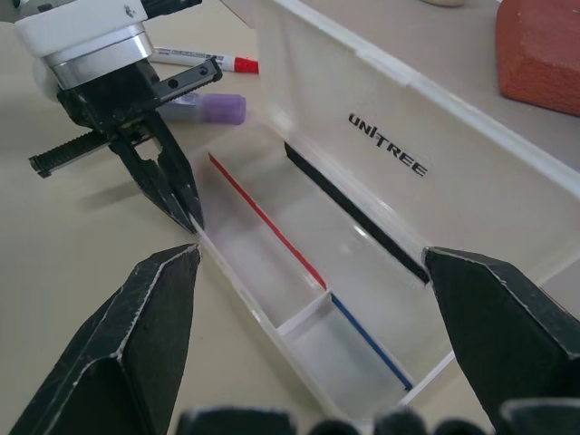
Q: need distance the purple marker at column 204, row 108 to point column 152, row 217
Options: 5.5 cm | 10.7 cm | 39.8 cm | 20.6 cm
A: 10.7 cm
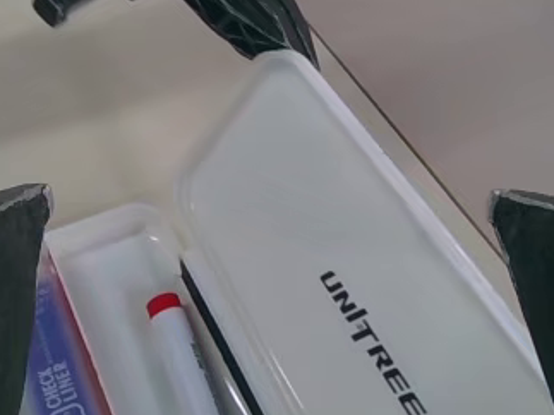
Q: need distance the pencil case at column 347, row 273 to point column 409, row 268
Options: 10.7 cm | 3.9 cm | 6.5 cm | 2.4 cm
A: 2.4 cm
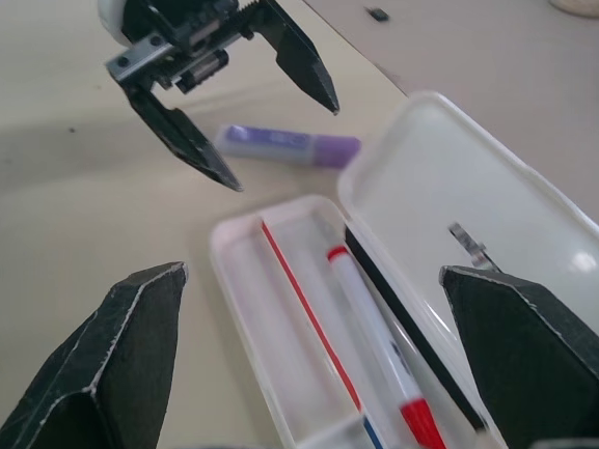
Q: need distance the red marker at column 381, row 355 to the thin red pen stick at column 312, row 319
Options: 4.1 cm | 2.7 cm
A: 4.1 cm
